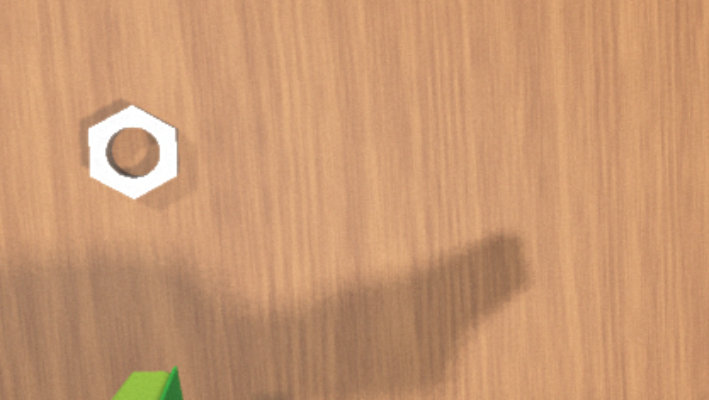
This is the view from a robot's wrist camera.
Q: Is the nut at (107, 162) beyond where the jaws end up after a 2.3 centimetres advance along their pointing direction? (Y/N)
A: Y.
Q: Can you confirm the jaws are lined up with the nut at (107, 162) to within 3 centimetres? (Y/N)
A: N.
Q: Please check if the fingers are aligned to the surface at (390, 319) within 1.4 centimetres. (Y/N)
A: N.
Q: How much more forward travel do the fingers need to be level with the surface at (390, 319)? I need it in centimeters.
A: 4.7 centimetres.
